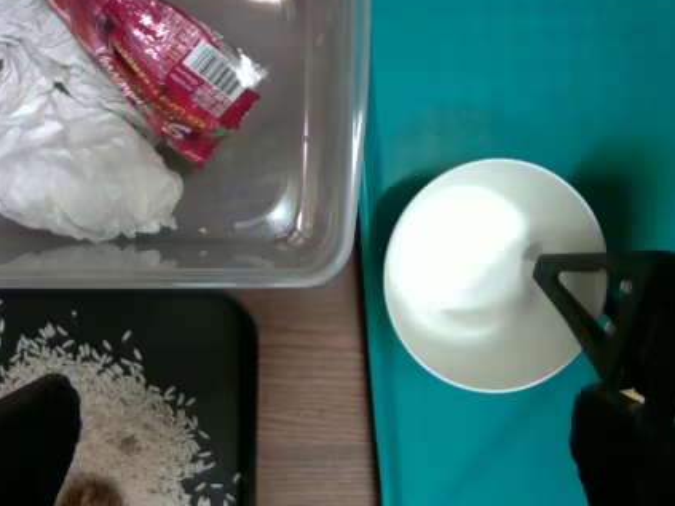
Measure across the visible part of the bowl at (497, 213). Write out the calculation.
Real size: about 12.7 cm
Edges: (462, 386), (517, 161)
Size in the image = sqrt((517 - 462)^2 + (386 - 161)^2) = 232 px
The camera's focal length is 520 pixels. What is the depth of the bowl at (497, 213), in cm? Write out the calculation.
Depth = focal length * real size / size in the image = 520 * 12.7 / 232 = 28.5 cm
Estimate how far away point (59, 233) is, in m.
0.26
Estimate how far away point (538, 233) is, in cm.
29.9
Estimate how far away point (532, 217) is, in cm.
30.1
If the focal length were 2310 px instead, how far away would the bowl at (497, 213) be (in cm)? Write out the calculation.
Depth = focal length * real size / size in the image = 2310 * 12.7 / 232 = 126.5 cm
